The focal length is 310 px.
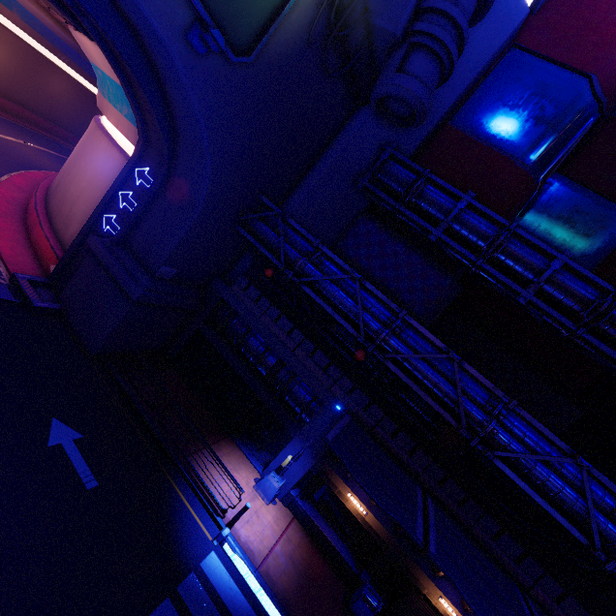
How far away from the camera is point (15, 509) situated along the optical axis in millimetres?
8210

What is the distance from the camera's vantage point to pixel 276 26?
388 inches

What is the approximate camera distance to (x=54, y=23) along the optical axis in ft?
100

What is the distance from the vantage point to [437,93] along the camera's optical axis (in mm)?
17079

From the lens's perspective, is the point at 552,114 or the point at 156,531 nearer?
the point at 156,531

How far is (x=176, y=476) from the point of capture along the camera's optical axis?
12398 mm

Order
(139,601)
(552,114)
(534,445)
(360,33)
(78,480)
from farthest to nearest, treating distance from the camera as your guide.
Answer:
(552,114), (360,33), (534,445), (78,480), (139,601)

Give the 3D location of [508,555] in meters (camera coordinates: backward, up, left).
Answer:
(-11.89, -9.49, -7.67)

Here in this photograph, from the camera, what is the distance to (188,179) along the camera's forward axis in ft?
44.9

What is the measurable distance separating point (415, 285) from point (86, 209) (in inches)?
739

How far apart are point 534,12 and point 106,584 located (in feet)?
103

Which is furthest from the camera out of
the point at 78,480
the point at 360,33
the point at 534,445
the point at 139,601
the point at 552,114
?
the point at 552,114

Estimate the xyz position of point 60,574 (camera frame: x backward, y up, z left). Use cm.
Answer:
(-780, -672, 623)

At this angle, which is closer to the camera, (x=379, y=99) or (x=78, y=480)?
(x=78, y=480)

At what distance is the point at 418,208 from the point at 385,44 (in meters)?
7.52

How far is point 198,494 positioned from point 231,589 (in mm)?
3287

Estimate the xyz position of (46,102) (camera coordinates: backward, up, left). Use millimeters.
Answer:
(-38531, 25585, 32452)

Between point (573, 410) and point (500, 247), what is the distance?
14.0m

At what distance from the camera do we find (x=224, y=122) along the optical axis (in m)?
11.7

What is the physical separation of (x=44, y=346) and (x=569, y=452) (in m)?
20.4

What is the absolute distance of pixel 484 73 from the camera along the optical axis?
17.9 meters

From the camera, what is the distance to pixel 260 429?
1628cm
